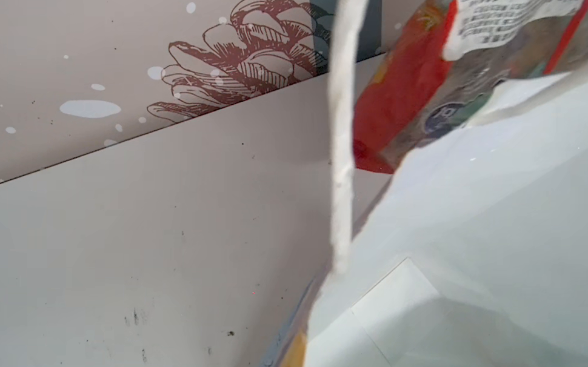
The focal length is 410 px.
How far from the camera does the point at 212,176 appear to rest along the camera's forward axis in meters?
0.464

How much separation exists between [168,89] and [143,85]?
29 millimetres

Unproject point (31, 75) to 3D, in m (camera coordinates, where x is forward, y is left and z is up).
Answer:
(0.417, 0.282, 0.108)

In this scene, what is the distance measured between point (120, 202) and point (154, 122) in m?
0.113

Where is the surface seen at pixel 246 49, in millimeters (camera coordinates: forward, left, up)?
(485, 58, 147)

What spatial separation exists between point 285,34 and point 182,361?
0.354 metres

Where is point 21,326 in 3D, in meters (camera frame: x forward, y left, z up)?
(0.392, 0.280, -0.138)

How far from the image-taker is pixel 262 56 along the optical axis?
49.8 cm

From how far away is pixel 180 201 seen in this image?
45.0cm

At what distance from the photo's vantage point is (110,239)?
1.423 ft

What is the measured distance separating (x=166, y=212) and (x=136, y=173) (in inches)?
2.70

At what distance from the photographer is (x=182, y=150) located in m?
0.487

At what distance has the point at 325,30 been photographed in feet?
1.651

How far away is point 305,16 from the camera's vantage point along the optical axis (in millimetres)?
480

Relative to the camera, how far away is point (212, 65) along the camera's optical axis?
0.485 metres

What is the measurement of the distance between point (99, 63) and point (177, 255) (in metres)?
0.215

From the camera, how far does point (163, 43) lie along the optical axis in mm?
444

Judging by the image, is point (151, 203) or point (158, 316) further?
point (151, 203)

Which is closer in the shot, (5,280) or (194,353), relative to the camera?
(194,353)

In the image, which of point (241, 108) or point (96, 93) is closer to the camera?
point (96, 93)

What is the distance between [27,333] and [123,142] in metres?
0.230
